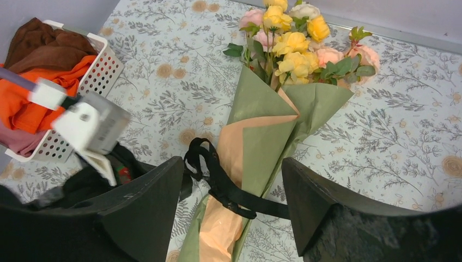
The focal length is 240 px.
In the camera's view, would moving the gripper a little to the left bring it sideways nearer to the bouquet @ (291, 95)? no
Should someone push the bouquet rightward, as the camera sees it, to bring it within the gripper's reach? no
